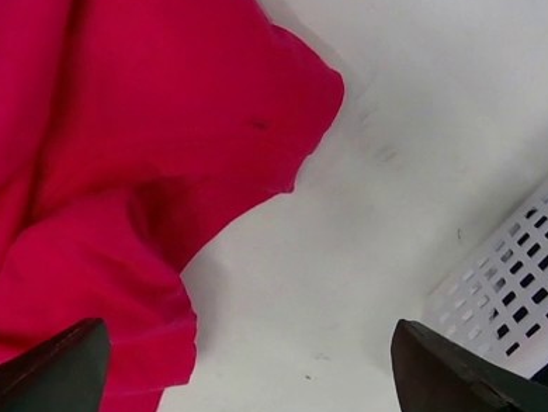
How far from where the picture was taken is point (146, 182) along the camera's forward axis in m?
0.242

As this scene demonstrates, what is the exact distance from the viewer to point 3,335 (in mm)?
242

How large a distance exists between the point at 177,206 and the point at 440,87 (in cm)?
13.1

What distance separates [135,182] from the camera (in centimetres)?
24.1

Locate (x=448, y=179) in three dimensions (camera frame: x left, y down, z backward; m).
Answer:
(-0.086, -0.013, -0.280)

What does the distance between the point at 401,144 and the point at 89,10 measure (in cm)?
14.9

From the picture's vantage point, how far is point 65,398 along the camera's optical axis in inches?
4.29

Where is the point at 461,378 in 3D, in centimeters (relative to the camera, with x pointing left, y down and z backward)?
(-3.3, 3.0, -9.5)

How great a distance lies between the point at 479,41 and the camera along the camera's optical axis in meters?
0.250

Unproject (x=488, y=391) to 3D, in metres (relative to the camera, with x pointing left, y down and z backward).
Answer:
(-0.034, 0.030, -0.088)

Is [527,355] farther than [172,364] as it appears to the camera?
No

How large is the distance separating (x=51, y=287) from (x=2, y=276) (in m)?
0.022

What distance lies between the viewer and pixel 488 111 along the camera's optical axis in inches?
10.48

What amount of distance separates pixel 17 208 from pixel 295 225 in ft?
0.424

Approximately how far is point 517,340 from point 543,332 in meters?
0.017

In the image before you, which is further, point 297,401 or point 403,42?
point 297,401

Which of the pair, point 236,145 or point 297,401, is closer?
point 236,145

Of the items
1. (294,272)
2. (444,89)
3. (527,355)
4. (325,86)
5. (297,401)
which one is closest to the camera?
(527,355)

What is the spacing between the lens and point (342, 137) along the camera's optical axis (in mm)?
261

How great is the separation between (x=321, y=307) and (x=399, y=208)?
6.9cm

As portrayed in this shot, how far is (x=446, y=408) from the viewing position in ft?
0.336

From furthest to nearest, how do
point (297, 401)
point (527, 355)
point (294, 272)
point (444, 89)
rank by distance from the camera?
point (297, 401)
point (294, 272)
point (444, 89)
point (527, 355)

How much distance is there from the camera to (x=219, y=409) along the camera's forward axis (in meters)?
0.330
